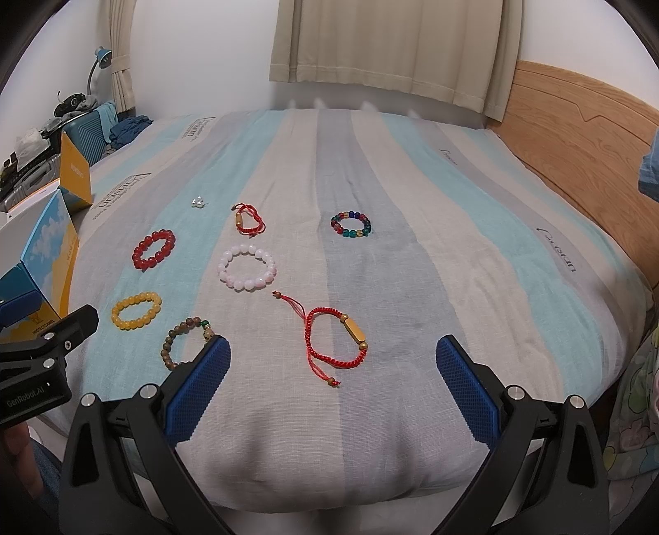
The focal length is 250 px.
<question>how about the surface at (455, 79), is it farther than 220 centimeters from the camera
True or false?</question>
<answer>False.</answer>
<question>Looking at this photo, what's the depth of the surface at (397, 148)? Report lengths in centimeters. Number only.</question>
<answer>76.8</answer>
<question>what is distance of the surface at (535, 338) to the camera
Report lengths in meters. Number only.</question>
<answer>0.245</answer>
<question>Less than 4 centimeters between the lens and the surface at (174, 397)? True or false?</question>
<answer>False.</answer>
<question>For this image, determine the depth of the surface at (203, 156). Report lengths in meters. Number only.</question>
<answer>0.620</answer>
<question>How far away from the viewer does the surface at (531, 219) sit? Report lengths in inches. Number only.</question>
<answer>19.0</answer>
